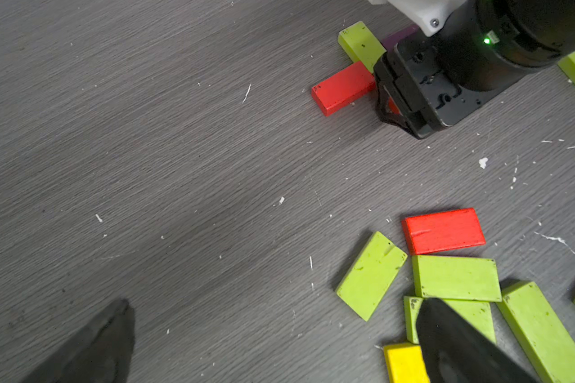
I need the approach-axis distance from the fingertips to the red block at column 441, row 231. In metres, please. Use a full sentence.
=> The forward distance from the fingertips along the gripper's axis to the red block at column 441, row 231 is 0.132 metres.
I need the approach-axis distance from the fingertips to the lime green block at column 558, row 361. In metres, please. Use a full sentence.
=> The forward distance from the fingertips along the gripper's axis to the lime green block at column 558, row 361 is 0.064 metres.
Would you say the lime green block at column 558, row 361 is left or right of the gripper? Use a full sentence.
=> Relative to the gripper, the lime green block at column 558, row 361 is on the right.
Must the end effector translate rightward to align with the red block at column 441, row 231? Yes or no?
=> yes
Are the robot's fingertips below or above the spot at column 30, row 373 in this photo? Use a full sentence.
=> In the photo, the robot's fingertips are above the spot at column 30, row 373.
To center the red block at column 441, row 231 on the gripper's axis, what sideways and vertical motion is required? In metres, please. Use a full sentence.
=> Aligning the claw with the red block at column 441, row 231 in gripper coordinates takes 0.142 metres to the right and 0.085 metres down.
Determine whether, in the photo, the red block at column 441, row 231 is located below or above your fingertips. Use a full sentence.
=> In the photo, the red block at column 441, row 231 is above the fingertips.
